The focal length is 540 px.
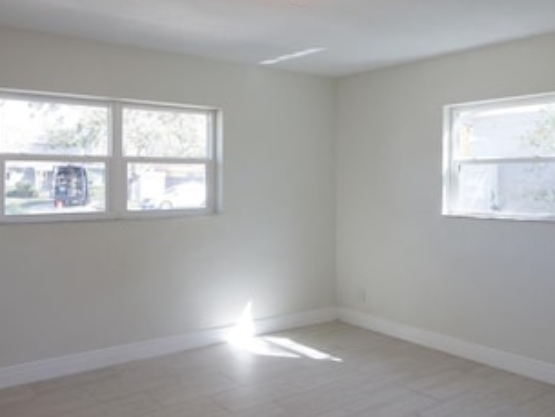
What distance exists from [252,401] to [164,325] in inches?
46.4

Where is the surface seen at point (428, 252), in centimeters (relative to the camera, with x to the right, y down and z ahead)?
(130, 38, 493)

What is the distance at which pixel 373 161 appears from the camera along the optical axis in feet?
17.4

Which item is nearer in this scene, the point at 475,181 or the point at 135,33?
the point at 135,33

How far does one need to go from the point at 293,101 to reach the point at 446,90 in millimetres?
1390

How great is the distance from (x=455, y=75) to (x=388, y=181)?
111cm

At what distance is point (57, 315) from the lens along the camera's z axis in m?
3.82

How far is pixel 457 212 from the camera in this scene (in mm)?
4829

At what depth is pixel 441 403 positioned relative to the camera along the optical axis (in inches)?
146

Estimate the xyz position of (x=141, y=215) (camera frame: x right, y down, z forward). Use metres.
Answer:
(-1.12, 0.06, 4.27)

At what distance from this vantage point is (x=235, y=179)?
16.0ft

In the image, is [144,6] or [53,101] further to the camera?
[53,101]

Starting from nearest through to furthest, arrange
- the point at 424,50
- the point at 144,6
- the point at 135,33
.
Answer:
1. the point at 144,6
2. the point at 135,33
3. the point at 424,50

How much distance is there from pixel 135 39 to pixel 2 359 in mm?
2511

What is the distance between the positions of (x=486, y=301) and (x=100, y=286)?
307 centimetres

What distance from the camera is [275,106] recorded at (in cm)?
515

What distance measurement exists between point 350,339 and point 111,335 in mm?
2166

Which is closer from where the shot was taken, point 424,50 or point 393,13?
point 393,13

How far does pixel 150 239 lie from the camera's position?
432 cm

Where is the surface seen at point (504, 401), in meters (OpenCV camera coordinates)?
(1.48, 1.27, 3.80)

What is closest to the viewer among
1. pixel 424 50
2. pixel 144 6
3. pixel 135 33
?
pixel 144 6

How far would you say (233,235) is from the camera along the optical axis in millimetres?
4866

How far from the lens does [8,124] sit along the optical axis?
3627mm
